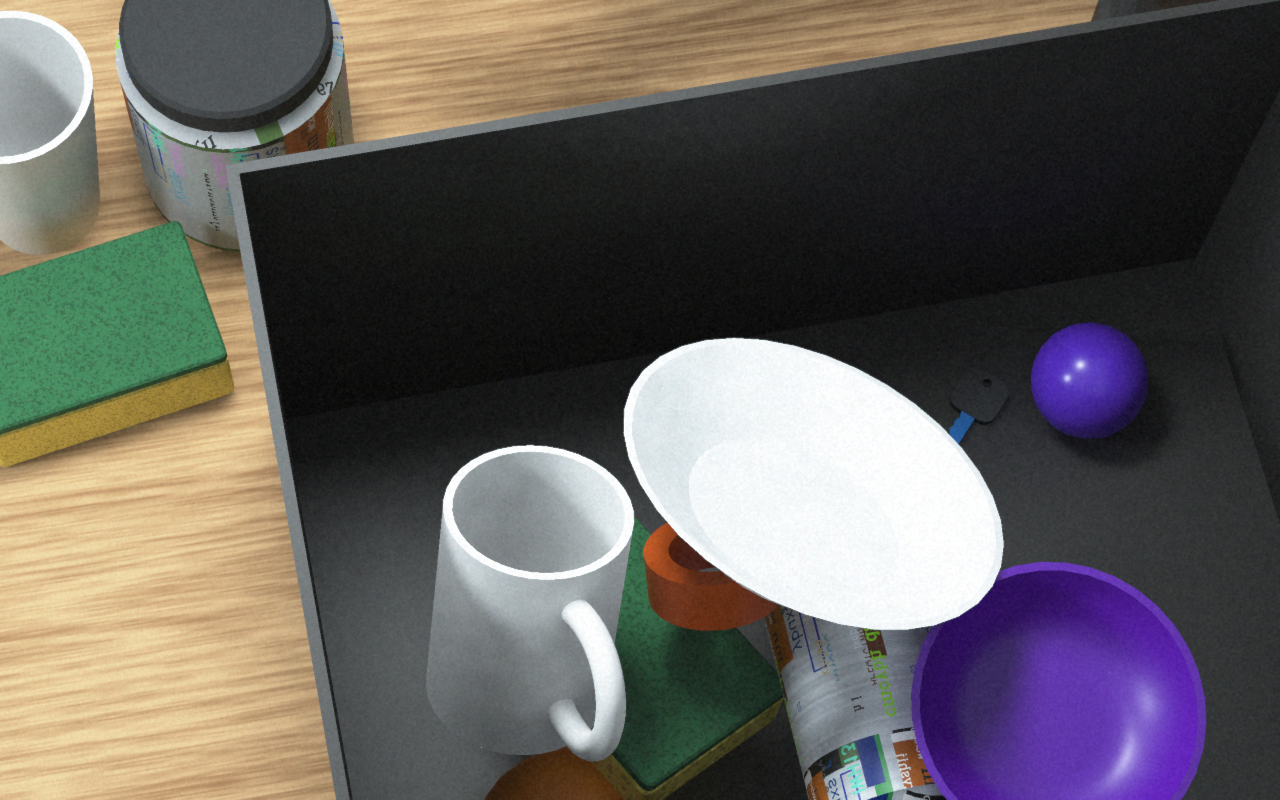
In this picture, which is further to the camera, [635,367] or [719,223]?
[635,367]

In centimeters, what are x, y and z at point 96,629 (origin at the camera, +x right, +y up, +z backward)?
(-21.7, -9.1, -114.5)

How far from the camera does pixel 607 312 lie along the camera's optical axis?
115.0cm

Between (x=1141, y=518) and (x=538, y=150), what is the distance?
12.75 inches

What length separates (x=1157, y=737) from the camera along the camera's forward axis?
101.1 centimetres

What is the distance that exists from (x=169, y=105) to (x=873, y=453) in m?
0.303

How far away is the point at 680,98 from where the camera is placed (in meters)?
0.999

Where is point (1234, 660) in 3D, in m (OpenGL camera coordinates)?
(0.239, -0.105, -1.156)

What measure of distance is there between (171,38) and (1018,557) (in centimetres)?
39.7

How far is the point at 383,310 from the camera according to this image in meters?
1.105

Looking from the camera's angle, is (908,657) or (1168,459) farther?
(1168,459)

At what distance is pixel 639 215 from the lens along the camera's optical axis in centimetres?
107.5

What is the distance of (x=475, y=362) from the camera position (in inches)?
45.99

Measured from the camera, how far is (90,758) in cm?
112.4

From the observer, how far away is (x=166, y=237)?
1.170m

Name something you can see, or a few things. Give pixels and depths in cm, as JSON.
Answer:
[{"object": "key", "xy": [976, 401], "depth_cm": 119.2}, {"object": "jar", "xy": [227, 96], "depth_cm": 110.8}]

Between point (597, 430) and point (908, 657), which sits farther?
point (597, 430)

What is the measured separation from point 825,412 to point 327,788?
249 mm
